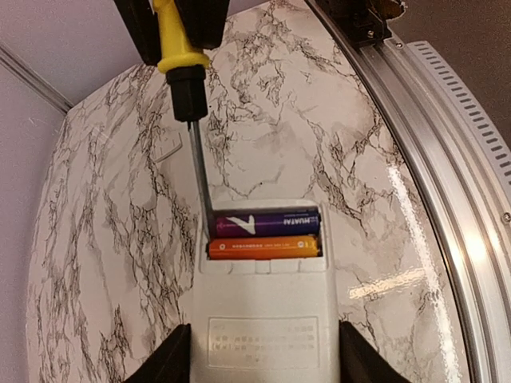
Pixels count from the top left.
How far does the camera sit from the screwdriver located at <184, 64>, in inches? ~3.1 inches
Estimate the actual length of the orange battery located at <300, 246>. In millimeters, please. ~42 millimeters
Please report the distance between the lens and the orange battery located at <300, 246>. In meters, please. ~0.100 meters
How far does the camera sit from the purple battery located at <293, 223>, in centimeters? ~10.6 centimeters
